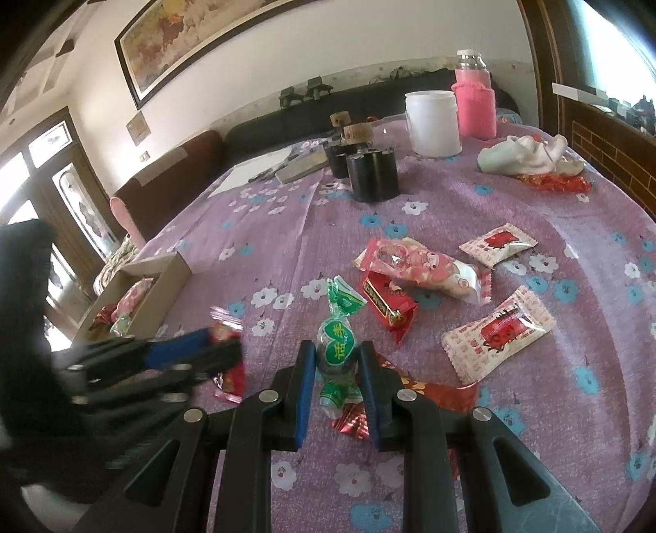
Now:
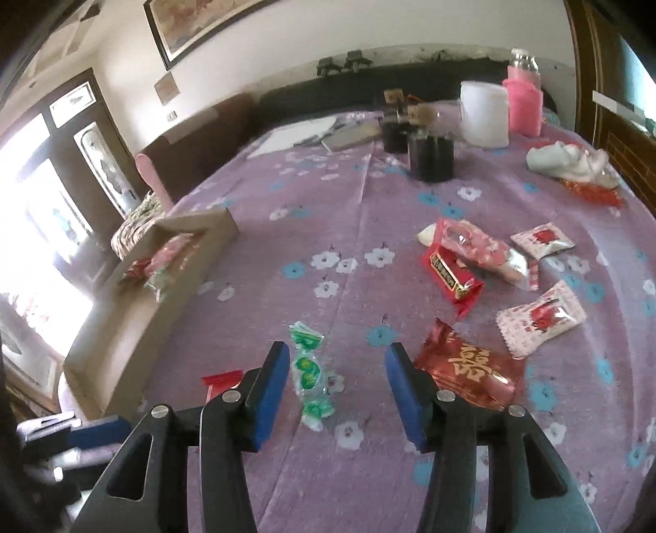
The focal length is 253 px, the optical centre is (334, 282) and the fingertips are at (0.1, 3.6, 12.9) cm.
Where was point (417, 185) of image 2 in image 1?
[360, 208]
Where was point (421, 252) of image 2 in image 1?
[358, 279]
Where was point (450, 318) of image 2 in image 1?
[387, 348]
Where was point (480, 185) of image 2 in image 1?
[427, 197]
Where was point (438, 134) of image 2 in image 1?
[379, 150]
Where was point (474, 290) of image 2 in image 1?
[408, 315]
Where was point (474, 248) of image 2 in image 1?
[409, 267]
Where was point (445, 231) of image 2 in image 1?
[376, 253]
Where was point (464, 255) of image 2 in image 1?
[398, 276]
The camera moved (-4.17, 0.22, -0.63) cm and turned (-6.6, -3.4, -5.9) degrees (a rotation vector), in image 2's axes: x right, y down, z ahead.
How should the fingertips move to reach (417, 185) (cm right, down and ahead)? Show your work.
In image 1: (360, 208)
Lens distortion: too large to triangulate
Estimated depth ≈ 26.7 cm
Right of the camera ≈ 9.6 cm
Down from the camera ≈ -11.2 cm
From the fingertips = (right, down, depth) - fingertips = (9.6, -11.2, 26.7) - (0.1, 3.6, 12.9) = (9.5, -14.8, 13.8) cm
Between the fingers? no
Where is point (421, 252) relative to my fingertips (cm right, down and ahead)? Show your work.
In image 1: (358, 279)
Lens distortion: too large to triangulate
Estimated depth ≈ 20.6 cm
Right of the camera ≈ 7.5 cm
Down from the camera ≈ -2.5 cm
From the fingertips = (right, down, depth) - fingertips = (7.5, -2.5, 20.6) - (0.1, 3.6, 12.9) = (7.4, -6.1, 7.7) cm
Between the fingers? no
